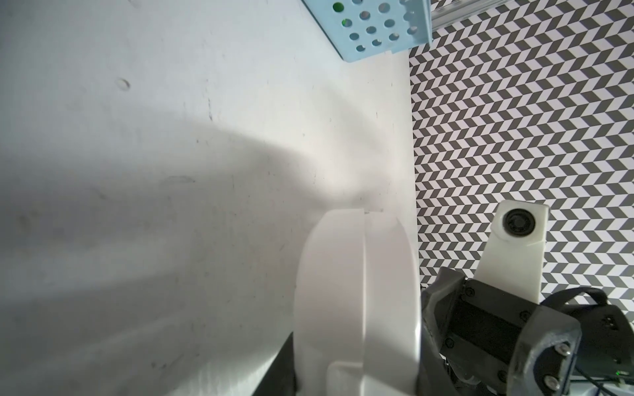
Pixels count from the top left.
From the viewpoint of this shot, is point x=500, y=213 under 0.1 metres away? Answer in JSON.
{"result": false}
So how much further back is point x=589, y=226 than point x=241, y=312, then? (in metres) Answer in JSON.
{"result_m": 0.417}
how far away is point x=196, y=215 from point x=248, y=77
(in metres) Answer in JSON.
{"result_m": 0.074}
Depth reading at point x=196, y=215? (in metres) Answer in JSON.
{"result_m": 0.091}
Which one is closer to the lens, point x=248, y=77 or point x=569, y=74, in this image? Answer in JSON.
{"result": "point x=248, y=77"}
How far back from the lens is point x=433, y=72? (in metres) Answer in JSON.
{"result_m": 0.650}
